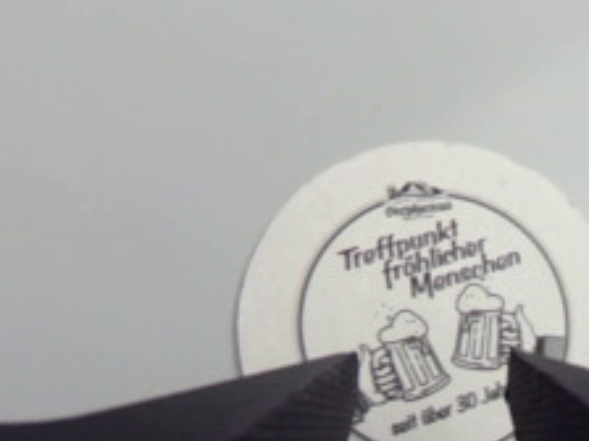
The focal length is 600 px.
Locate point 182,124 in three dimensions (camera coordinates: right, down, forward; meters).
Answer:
(-0.034, -0.028, 0.173)

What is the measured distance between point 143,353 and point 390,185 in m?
0.081

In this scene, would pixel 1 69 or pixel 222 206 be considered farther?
pixel 1 69

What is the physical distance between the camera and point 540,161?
0.160 metres

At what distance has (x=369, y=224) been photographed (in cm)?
15.8

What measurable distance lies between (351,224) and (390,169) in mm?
19

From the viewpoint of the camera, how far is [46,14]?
19.3cm

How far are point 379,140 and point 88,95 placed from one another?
0.305 ft

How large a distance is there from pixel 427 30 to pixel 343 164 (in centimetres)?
5.3

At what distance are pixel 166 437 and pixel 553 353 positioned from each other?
0.117m

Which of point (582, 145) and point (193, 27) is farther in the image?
point (193, 27)

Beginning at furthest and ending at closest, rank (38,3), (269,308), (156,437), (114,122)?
(38,3) > (114,122) > (269,308) > (156,437)

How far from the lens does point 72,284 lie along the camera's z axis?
0.160 m

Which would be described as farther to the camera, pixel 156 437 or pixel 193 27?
pixel 193 27

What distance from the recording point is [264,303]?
0.154m

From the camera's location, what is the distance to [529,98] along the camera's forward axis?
0.167 m

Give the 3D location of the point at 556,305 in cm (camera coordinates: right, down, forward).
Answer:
(6.8, 2.3, 14.6)

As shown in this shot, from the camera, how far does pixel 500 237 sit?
15.3 cm

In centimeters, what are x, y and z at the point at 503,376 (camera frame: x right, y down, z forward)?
(5.2, 4.0, 14.1)

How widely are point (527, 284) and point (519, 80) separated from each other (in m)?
0.064

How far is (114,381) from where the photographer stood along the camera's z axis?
0.494 feet

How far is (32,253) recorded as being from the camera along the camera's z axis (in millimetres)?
164

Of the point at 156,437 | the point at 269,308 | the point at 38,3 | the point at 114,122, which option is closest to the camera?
the point at 156,437
